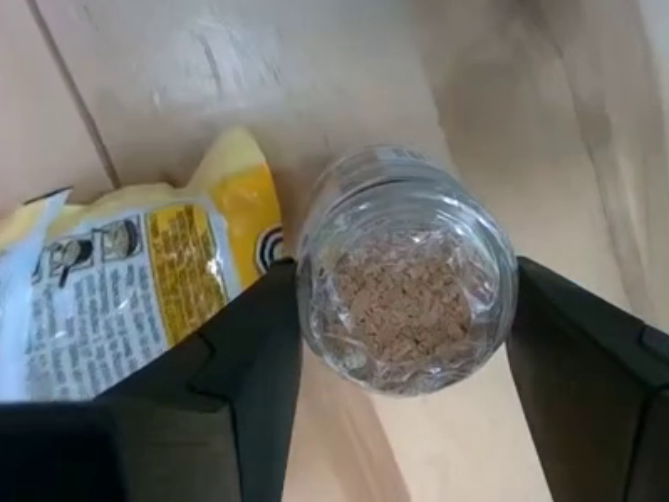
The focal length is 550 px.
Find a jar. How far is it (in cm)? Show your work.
Location: (406, 259)
Edge pixels: (297, 271), (515, 271)
Span in the image = 515 - 297 = 218 px
Physical span ~ 3.6 cm
Distance = focal length * physical span / span in the image = 550 * 3.6 / 218 = 9.1 cm
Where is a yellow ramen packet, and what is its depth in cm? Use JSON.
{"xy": [19, 309], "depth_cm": 11.1}
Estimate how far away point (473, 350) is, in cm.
8.7
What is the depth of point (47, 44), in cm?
13.6
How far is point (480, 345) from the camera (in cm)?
8.7
